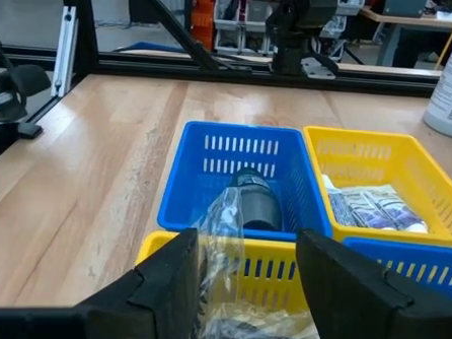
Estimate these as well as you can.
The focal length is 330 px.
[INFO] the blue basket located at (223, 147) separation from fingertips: 23.1 cm
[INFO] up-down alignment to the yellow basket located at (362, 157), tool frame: Down 3.7 cm
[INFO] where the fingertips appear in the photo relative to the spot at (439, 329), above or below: Above
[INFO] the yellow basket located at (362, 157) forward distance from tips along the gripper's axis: 22.9 cm
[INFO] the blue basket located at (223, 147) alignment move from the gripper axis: Left 0.2 cm; down 2.7 cm
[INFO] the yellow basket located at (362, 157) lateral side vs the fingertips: Right
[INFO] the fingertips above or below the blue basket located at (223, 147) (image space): Below
